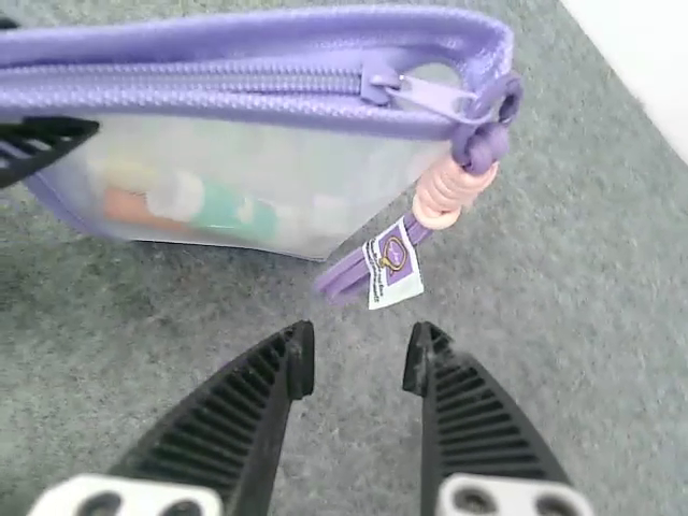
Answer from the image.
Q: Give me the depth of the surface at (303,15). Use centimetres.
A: 10.6 cm
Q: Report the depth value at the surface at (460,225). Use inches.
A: 14.2 in
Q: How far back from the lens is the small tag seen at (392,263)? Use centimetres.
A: 19.1 cm
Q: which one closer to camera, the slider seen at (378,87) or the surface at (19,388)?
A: the slider seen at (378,87)
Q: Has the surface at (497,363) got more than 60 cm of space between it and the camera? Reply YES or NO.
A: NO
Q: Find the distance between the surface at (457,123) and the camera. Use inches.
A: 4.7 in
